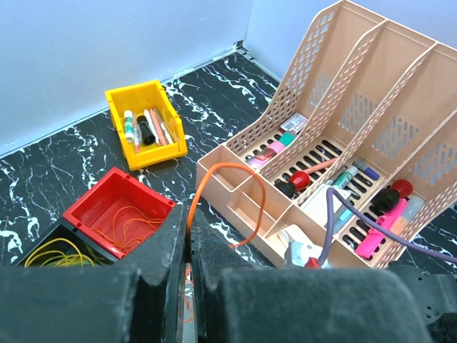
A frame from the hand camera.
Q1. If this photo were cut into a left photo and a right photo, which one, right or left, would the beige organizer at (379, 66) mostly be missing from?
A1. left

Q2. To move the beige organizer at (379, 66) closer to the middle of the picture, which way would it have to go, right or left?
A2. left

